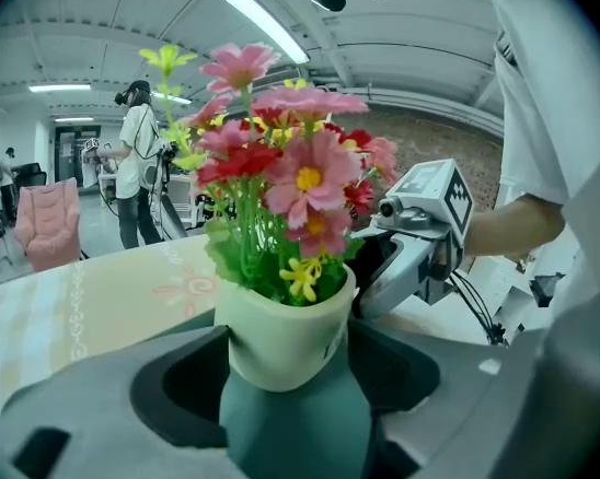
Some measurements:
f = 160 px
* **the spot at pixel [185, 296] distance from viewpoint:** 17 cm
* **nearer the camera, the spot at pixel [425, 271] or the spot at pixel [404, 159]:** The spot at pixel [425, 271]
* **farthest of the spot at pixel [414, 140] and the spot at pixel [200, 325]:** The spot at pixel [414, 140]
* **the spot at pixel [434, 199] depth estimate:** 14 cm
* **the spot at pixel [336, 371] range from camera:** 12 cm
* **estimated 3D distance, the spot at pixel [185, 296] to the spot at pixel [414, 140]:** 316 cm
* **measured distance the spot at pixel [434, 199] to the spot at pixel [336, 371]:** 19 cm
